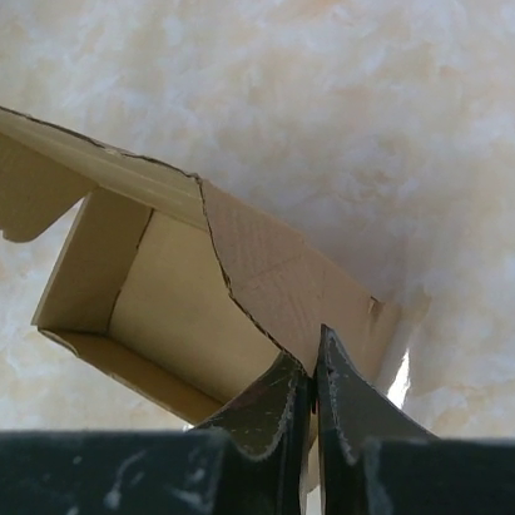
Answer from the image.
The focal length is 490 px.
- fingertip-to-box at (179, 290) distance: 17.6 cm.
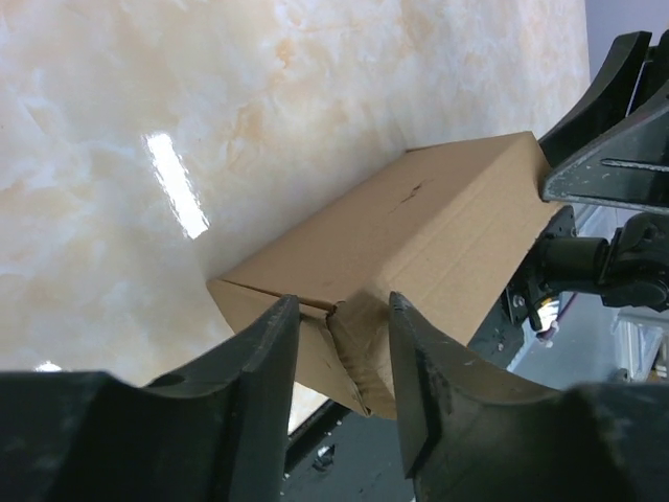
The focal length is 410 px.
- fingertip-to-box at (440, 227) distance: 5.8 cm.
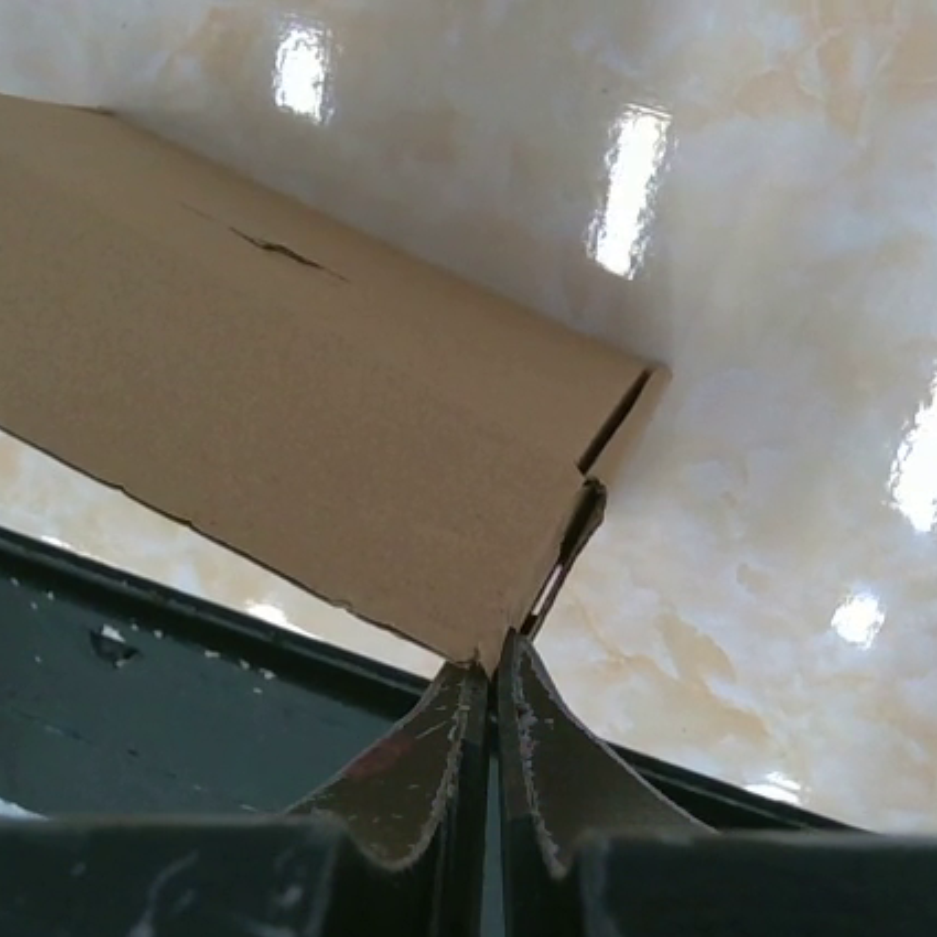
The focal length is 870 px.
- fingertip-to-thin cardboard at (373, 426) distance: 4.6 cm.
